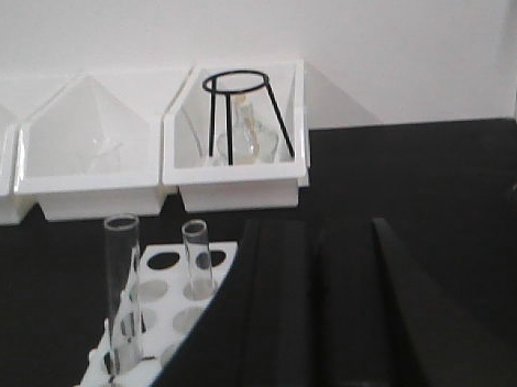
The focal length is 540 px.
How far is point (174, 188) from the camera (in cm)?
65.2
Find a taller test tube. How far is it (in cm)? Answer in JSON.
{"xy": [121, 228], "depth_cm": 29.1}
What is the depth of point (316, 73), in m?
0.78
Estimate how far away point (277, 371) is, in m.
0.07
